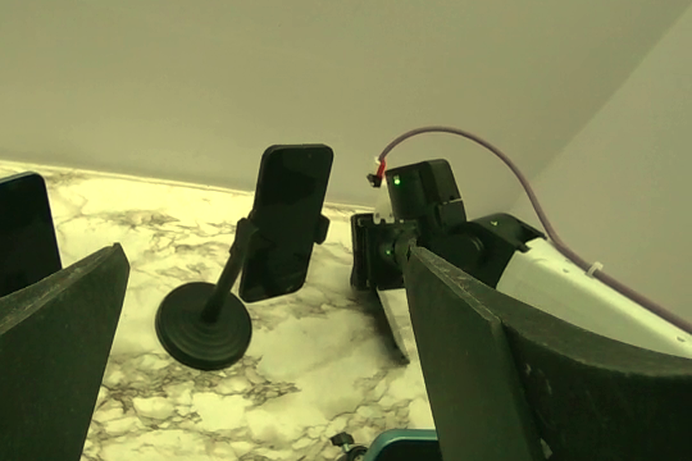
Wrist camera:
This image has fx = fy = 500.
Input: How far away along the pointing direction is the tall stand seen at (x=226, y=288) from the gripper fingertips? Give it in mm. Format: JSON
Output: {"answer_mm": 186}
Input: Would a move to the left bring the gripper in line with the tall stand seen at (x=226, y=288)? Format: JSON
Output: {"answer": true}
